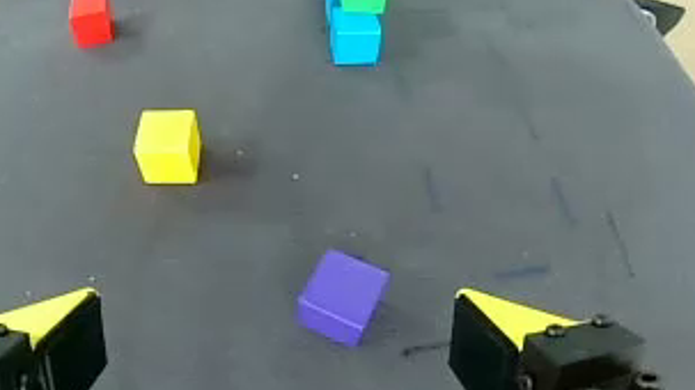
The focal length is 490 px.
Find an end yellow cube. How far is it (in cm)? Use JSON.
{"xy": [170, 145], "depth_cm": 24.8}
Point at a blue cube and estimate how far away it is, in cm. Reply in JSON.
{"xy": [354, 30], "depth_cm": 31.9}
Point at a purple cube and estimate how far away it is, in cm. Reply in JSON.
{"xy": [342, 292], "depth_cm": 19.3}
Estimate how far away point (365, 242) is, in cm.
24.3
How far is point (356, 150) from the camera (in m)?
0.284
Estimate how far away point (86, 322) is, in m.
0.093
